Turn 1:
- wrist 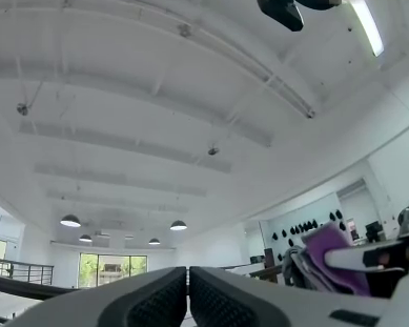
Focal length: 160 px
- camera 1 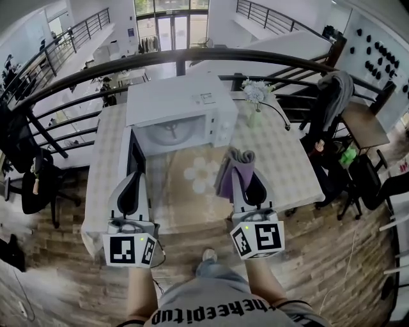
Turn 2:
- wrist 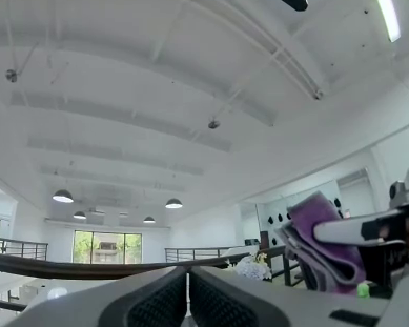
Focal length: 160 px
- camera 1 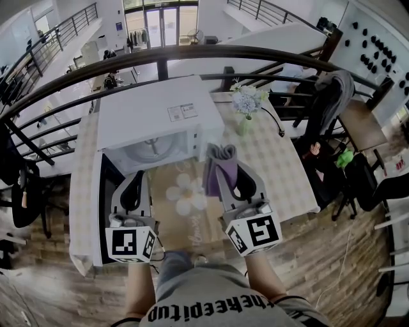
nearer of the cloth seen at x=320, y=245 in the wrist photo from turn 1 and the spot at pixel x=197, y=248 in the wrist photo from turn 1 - The cloth seen at x=320, y=245 in the wrist photo from turn 1.
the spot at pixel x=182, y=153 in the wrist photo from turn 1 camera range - 13.4ft.
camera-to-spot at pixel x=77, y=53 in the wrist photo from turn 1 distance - 5.5ft.
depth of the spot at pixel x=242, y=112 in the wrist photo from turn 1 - 10.5ft.
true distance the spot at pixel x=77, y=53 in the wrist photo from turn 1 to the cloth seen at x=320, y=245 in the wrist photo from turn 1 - 10.0ft.
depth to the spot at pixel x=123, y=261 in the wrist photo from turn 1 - 17.2ft.
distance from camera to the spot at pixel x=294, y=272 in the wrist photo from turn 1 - 3.0ft.
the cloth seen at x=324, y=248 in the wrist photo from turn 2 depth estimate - 0.5ft.
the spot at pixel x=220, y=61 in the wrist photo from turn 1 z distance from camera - 7.6ft.
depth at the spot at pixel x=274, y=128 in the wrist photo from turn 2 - 13.0ft.
